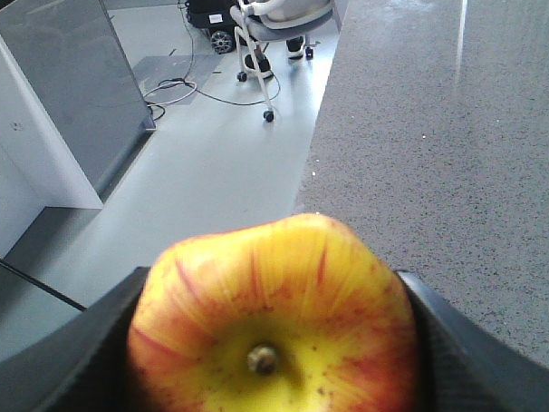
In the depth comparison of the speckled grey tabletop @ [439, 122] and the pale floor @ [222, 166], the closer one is the speckled grey tabletop.
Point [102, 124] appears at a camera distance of 2.1 meters.
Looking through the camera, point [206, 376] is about 0.1 meters away.
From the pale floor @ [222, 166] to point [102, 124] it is 0.6 meters.
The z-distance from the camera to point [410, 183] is 0.7 meters.
